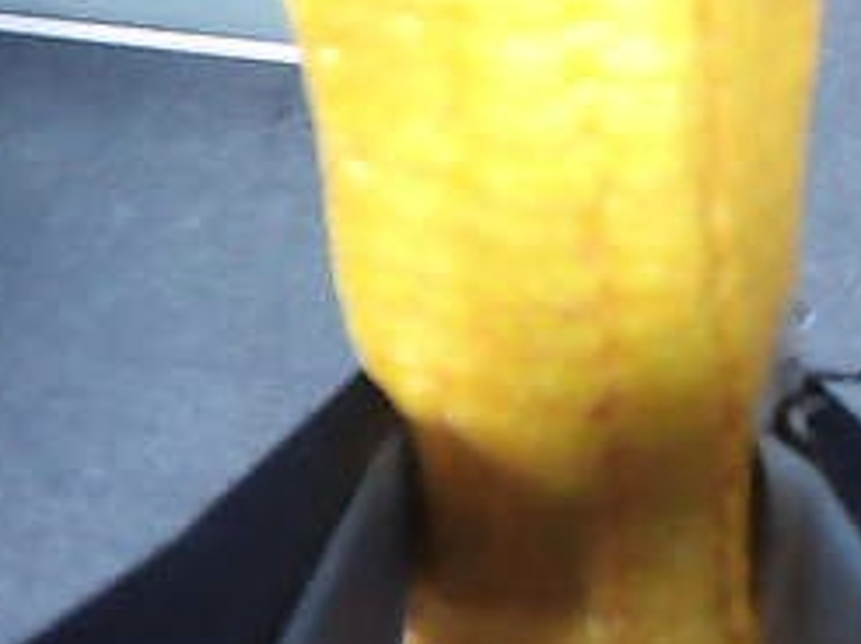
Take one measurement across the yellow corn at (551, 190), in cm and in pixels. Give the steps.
Actual span ≈ 3.3 cm
Opposite edges: (323, 190), (799, 190)
Apparent span = 799 − 323 = 476 px
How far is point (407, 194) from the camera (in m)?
0.11
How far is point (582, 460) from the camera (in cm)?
11.3
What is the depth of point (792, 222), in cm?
11.5
